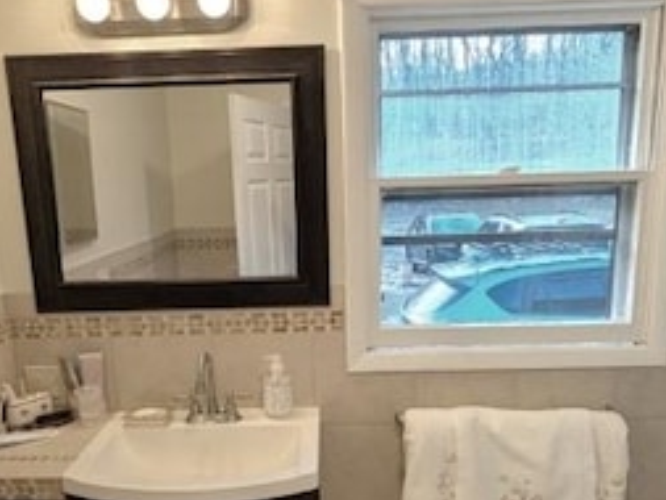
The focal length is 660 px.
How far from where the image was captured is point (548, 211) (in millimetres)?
1893

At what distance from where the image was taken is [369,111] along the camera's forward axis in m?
1.78

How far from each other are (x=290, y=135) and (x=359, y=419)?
32.1 inches

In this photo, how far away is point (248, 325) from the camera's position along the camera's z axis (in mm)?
1818

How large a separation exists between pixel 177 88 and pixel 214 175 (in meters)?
0.24

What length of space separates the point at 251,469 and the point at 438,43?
1236 mm

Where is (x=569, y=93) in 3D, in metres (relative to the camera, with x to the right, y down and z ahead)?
(0.64, -0.41, 1.86)

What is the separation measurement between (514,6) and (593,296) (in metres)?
0.82

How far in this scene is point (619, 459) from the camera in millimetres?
1746

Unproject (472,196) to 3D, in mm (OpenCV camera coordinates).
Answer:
(385, -142, 1875)

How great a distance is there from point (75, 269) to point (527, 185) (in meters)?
1.27

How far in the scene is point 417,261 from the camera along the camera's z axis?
6.25ft

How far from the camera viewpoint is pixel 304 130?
1.75 meters

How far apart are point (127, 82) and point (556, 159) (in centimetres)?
117

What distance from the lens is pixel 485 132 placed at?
1868 mm

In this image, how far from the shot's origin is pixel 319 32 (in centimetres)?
174

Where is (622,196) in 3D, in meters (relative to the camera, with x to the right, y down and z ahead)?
(0.80, -0.14, 1.89)

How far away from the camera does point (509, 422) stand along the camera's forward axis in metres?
1.77
